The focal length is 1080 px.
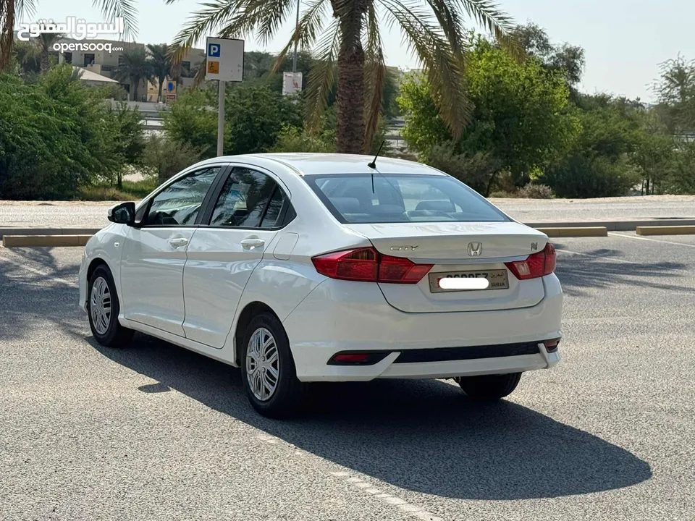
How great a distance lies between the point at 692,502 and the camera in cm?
513

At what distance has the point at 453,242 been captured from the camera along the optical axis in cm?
610

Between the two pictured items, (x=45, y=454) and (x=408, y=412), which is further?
(x=408, y=412)

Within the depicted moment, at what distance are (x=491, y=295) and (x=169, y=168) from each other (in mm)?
37659

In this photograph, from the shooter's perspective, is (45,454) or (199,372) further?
(199,372)

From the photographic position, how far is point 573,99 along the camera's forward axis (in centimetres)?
7269

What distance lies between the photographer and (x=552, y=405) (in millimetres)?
7066

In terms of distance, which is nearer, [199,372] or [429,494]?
[429,494]

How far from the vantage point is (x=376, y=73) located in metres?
22.6

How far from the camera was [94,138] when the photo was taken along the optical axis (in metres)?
36.8

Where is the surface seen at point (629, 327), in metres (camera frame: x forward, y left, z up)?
(10.21, -2.67, -0.63)

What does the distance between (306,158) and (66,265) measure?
7.07m

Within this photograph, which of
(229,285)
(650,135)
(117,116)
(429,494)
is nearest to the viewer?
(429,494)

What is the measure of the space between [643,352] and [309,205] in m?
3.82

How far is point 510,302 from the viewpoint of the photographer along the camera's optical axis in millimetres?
6273

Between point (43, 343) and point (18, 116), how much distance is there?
24.8 metres

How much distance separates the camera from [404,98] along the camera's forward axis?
45.9 m

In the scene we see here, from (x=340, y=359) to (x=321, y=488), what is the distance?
3.24ft

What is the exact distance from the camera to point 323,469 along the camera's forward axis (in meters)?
5.50

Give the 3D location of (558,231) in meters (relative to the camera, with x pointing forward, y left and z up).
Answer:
(19.31, -3.78, 0.52)

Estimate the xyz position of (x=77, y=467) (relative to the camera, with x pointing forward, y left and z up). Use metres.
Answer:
(5.40, 1.35, -1.04)

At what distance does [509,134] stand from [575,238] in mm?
25039

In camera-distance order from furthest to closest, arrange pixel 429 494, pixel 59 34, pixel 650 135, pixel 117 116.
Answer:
pixel 59 34 > pixel 650 135 > pixel 117 116 > pixel 429 494
